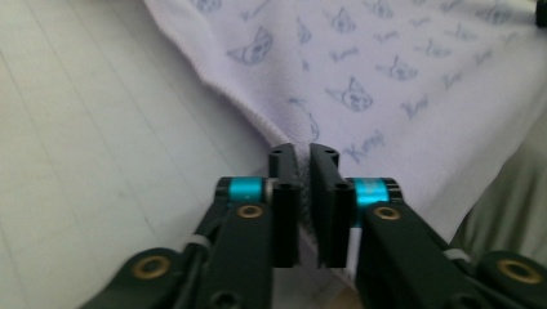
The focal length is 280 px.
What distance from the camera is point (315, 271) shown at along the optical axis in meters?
0.099

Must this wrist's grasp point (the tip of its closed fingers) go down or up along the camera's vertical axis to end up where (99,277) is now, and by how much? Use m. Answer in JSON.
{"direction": "down", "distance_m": 0.034}

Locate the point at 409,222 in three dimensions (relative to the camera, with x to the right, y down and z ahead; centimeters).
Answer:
(3.3, 1.6, 6.7)

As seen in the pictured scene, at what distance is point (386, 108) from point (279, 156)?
10.5 cm

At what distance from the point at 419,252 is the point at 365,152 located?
0.089m

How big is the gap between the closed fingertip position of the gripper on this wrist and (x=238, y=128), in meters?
0.040

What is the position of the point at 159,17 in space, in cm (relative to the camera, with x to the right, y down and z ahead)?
(-6.4, -7.7, 15.5)

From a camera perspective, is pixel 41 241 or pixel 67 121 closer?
pixel 41 241

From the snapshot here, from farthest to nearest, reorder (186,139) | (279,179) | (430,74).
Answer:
(430,74)
(186,139)
(279,179)

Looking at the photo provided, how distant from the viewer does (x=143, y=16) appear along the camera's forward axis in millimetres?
173

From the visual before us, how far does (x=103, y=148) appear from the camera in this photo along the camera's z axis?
118 mm

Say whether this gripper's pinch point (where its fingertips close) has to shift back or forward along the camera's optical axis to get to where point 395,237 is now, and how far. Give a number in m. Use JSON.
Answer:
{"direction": "back", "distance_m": 0.051}

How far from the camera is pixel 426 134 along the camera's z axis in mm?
166

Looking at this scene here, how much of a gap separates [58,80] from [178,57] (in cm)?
5.9

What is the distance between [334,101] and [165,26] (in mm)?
103

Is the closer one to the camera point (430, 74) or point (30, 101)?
point (30, 101)

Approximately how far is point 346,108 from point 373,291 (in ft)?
0.374

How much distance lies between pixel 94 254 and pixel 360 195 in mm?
91

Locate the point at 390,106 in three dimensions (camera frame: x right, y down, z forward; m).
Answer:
(0.072, -0.030, 0.173)

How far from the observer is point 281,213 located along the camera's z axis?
0.079 meters

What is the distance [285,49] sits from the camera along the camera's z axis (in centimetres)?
16.4

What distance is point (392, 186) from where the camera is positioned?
8.2cm

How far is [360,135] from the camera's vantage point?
0.151 meters

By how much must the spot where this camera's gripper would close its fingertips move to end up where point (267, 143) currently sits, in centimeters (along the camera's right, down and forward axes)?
(-1.2, -1.2, 1.4)

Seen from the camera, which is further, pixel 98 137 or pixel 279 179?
pixel 98 137

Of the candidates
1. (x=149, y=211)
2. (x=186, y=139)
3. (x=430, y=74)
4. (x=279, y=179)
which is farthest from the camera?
(x=430, y=74)

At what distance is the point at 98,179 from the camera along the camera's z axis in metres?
0.111
